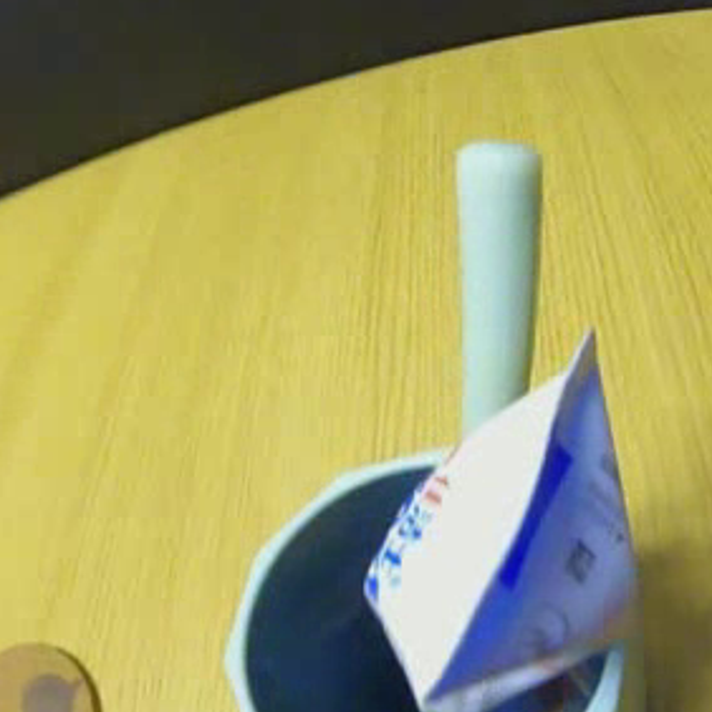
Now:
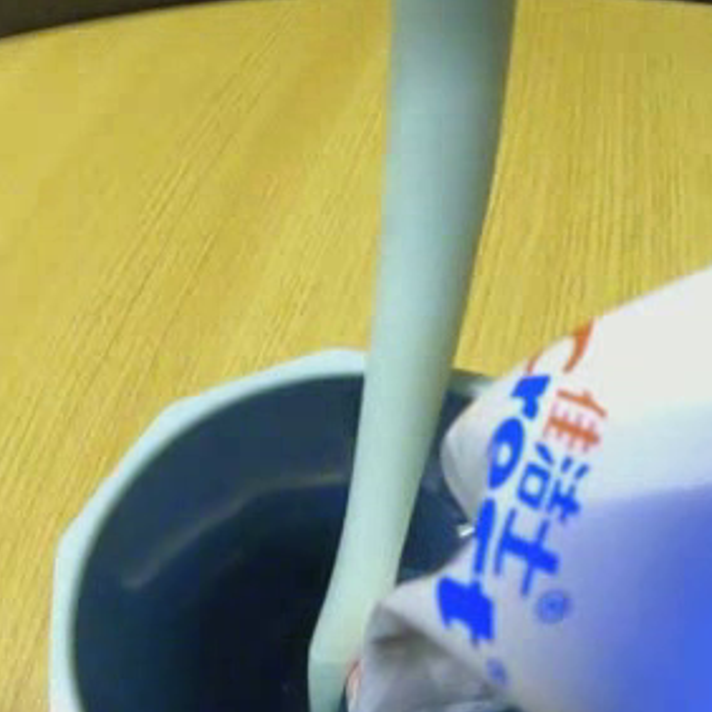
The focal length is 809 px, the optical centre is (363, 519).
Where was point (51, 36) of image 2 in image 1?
out of view
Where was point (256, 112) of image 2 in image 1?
[24, 299]
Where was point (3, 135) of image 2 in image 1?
out of view
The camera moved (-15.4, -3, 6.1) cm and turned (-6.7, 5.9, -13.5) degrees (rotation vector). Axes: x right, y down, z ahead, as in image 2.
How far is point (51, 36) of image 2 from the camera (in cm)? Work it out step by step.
Same point in image 1: out of view, so can't triangulate
Depth by eye ≈ 43.9 cm
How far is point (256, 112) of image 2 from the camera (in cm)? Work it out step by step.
Same point in image 1: (24, 299)
Lens distortion: too large to triangulate
Depth by eye ≈ 34.7 cm
